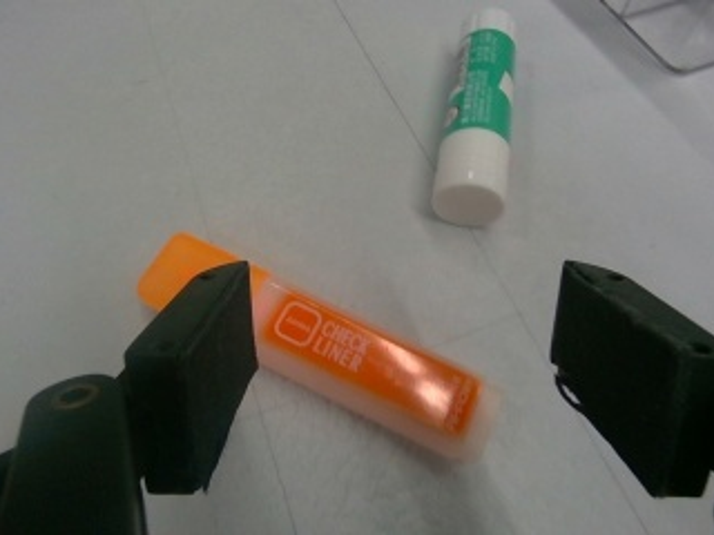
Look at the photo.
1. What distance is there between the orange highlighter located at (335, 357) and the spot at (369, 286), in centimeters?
Approx. 3.7 cm.
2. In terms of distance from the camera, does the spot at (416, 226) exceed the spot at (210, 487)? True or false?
True.
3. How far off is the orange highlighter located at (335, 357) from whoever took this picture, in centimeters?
Approx. 14.2 cm.
